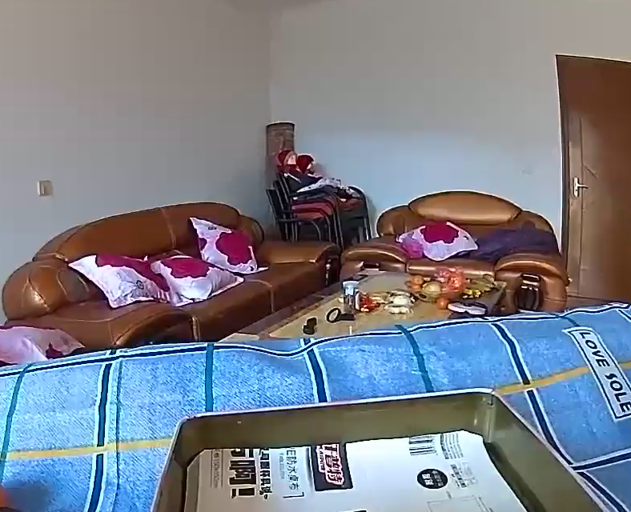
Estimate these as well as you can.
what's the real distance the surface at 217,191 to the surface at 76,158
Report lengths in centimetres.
~138.0 centimetres

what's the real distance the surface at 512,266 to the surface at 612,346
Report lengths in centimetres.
~288.7 centimetres

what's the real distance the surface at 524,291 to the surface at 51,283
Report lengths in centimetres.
~275.4 centimetres

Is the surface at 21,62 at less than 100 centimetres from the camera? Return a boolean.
false

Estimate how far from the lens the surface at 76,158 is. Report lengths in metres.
~2.709 metres

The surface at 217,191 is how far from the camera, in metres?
~3.929 metres

